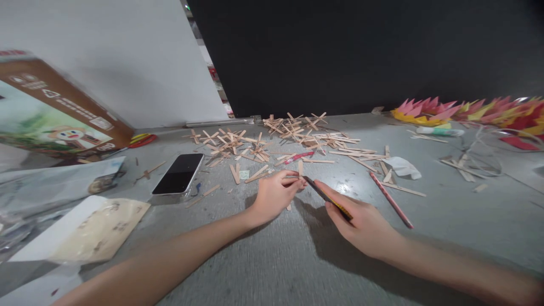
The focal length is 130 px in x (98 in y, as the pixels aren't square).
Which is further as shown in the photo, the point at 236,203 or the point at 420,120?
the point at 420,120

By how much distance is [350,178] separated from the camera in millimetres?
357

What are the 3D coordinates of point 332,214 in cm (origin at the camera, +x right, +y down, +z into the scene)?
(10.2, 14.3, 23.4)

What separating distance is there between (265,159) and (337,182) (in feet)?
0.735

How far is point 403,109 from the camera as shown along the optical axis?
1.814ft

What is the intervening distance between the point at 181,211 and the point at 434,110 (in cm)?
102.2

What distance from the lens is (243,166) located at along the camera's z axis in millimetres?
411

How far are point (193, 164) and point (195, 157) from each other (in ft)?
0.108

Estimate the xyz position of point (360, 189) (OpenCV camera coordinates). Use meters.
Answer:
(0.214, 0.122, 0.332)

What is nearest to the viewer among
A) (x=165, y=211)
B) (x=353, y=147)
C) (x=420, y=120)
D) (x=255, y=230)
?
(x=255, y=230)

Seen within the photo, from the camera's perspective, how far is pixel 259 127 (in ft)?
1.939

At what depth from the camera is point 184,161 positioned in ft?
1.273

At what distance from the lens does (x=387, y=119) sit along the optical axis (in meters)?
0.584

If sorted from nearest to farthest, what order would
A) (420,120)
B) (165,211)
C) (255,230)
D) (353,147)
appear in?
(255,230), (165,211), (353,147), (420,120)

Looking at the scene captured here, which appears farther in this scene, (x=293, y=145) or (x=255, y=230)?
(x=293, y=145)

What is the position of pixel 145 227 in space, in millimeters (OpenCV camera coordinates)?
(-276, 215, 287)

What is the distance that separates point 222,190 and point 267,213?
0.514 feet

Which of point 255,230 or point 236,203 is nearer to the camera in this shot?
point 255,230

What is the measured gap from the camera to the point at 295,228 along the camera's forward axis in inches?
10.65

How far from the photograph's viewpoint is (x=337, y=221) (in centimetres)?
22.2

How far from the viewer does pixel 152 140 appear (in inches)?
21.77

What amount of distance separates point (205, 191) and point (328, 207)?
0.300m

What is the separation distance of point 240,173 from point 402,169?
17.54 inches
